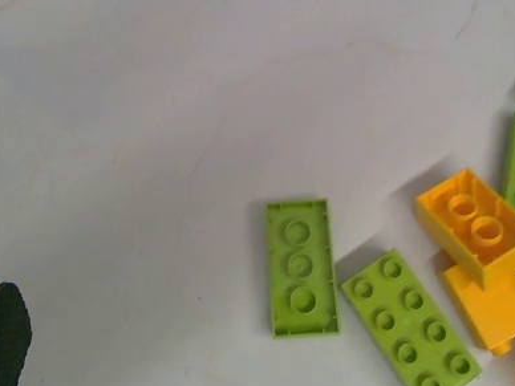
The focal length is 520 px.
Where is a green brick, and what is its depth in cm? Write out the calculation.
Pixel: (433, 362)
Edges: (382, 351), (438, 311)
Apparent size = sqrt((438 - 382)**2 + (351 - 311)**2) = 69 px
Actual size ~ 3.1 cm
Distance = focal length * actual size / apparent size = 520 * 3.1 / 69 = 23.4 cm
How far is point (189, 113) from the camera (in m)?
0.29
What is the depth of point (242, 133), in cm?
28.8
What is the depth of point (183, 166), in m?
0.28
